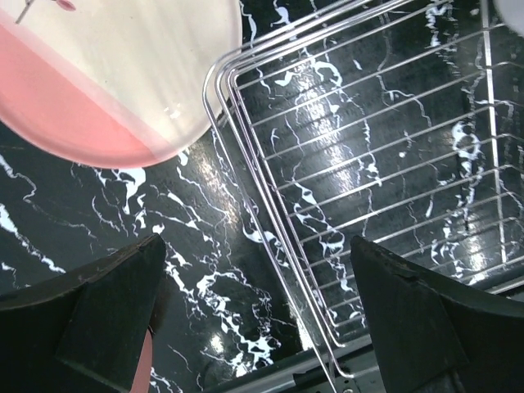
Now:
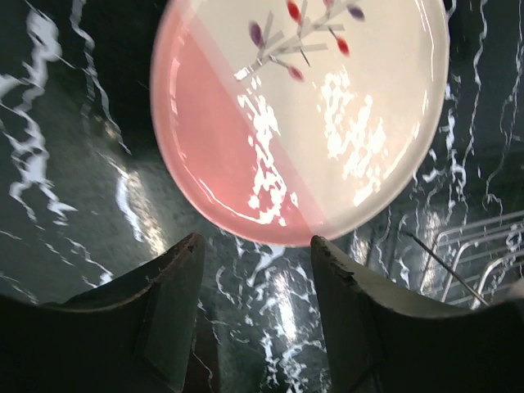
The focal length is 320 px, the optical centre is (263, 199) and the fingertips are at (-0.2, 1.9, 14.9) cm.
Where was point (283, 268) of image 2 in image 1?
[153, 195]
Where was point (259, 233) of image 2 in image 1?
[109, 161]
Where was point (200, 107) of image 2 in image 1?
out of view
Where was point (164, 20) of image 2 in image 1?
out of view
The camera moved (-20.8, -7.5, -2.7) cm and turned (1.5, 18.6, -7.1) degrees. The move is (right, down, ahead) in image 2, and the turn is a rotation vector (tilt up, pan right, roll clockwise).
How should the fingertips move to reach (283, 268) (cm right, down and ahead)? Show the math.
Match in image 1: (153, 195)
Lens distortion: small
Corrected for the turn = (153, 195) rotated by (-1.5, -18.6, 7.1) degrees = (18, 180)
Shift in x = 18 - 283 = -265 px
Pixels from centre = 18 - 263 = -245 px
Depth = (focal length · move right - pixels from centre · move ahead) / shift = (320 · (-20.8) - (-245) · (-2.7)) / (-265) = (-6656 - 661.5) / (-265) = -7317.5 / (-265) = 27.6 cm
Right of the camera = (x - centre x) · depth / focal length = (283 - 263) · 27.6 / 320 = 1.7 cm
Down from the camera = (y - centre y) · depth / focal length = (268 - 199) · 27.6 / 320 = 6.0 cm
From the fingertips = (right, down, depth) - fingertips = (1.7, 6.0, 27.6) - (-0.2, 1.9, 14.9) = (1.9, 4.1, 12.7) cm
Would the fingertips close on that exact spot? no
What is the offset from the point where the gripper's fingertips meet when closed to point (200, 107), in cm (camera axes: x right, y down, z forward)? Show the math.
Match in image 1: out of view, so can't triangulate
Estimated depth ≈ 19.0 cm
Right of the camera = (x - centre x) · depth / focal length = (200 - 263) · 19.0 / 320 = -3.7 cm
Down from the camera = (y - centre y) · depth / focal length = (107 - 199) · 19.0 / 320 = -5.5 cm
From the fingertips = (right, down, depth) - fingertips = (-3.7, -5.5, 19.0) - (-0.2, 1.9, 14.9) = (-3.5, -7.4, 4.1) cm
Would the fingertips close on that exact spot? no
